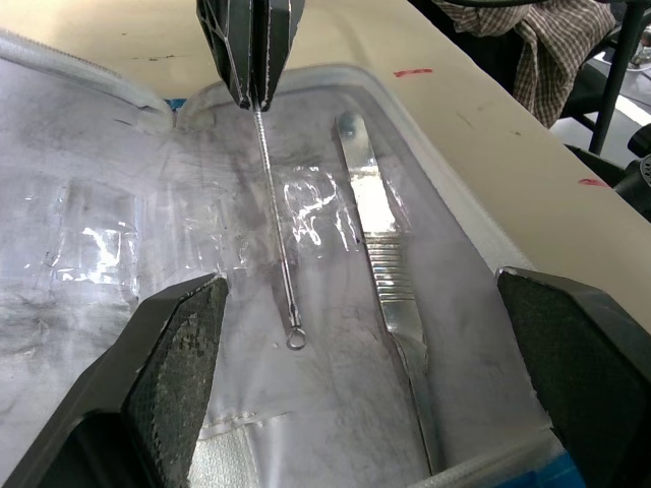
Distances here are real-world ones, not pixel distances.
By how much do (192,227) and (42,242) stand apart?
0.037 meters

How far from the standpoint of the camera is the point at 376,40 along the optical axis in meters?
0.227

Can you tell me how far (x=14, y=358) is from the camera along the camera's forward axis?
0.267ft

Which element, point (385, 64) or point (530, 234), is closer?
point (530, 234)

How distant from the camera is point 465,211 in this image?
121 mm

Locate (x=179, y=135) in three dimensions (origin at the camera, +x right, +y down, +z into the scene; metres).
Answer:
(-0.053, -0.038, 0.143)

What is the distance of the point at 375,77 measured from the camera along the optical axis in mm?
173

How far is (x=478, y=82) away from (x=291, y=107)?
0.100 m

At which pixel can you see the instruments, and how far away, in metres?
(392, 268), 0.109 metres

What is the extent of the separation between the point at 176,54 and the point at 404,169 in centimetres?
14.6

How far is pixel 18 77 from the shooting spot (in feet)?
0.435

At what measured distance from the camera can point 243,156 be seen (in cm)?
13.7

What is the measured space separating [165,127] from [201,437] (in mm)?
110

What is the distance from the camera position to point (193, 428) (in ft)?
0.238

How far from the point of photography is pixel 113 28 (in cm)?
23.0

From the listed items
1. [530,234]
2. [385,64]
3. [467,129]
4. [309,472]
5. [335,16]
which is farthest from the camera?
[335,16]

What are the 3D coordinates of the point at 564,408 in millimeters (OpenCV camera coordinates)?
(43, 30, 72)

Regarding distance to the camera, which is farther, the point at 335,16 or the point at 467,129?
the point at 335,16
